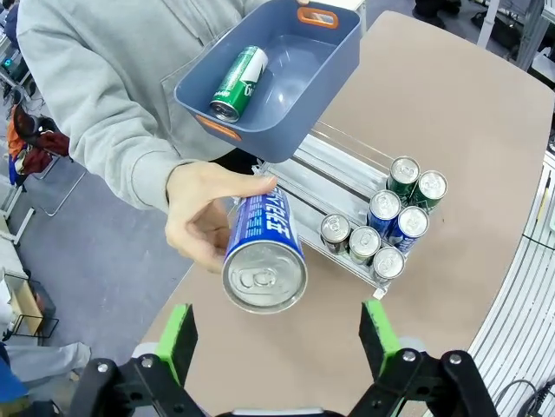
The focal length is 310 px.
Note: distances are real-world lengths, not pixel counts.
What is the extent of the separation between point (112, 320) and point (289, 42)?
5.962 feet

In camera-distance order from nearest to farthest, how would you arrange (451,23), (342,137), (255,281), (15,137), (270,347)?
(255,281) < (270,347) < (342,137) < (15,137) < (451,23)

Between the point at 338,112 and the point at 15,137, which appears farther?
the point at 15,137

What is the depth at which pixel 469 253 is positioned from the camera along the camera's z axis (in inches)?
22.12

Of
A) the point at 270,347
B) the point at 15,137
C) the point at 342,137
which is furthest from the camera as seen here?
the point at 15,137

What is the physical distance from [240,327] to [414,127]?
1.958ft

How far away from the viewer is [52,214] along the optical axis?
6.693 ft

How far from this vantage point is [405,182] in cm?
49.5

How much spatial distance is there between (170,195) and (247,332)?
0.42 meters

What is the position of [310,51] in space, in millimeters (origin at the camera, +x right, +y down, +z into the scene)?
(57, -288, 513)

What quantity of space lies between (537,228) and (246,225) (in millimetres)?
849

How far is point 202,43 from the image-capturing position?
1.710 feet

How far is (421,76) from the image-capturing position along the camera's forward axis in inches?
27.89

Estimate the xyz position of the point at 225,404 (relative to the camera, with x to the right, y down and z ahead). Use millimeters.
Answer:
(-113, 414, 575)

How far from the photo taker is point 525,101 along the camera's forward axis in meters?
0.62

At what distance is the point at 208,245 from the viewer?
0.878 ft

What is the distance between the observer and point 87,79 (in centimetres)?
39.5

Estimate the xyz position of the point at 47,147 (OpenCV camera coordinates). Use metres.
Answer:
(-1.621, -0.446, 1.732)

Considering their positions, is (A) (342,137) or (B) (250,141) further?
(A) (342,137)

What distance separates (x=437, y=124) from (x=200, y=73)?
0.54 metres

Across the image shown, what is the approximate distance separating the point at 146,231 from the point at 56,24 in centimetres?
158.0

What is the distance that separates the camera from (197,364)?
615 mm

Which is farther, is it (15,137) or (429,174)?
(15,137)
